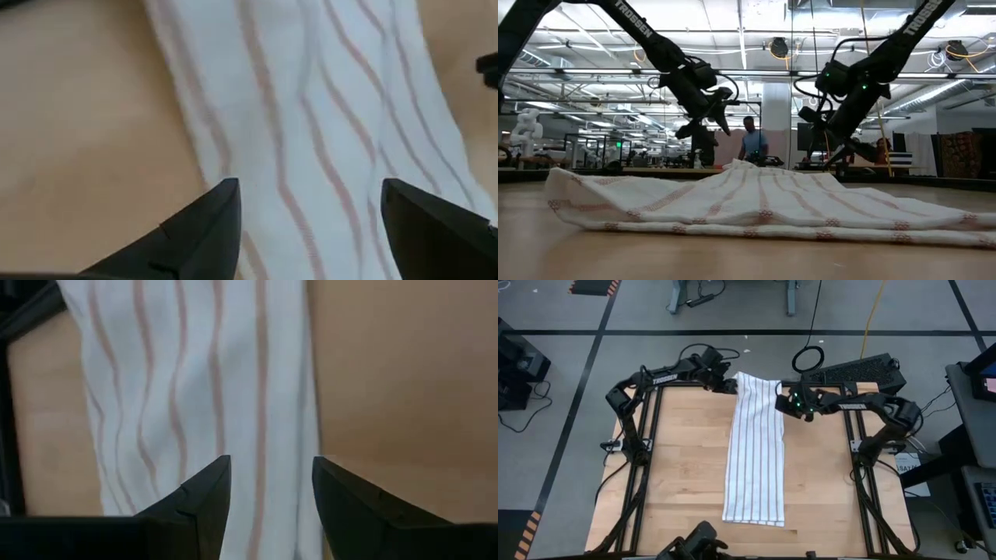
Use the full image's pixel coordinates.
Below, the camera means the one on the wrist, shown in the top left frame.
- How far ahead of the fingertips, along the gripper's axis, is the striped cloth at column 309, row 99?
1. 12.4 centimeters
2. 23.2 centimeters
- 1.
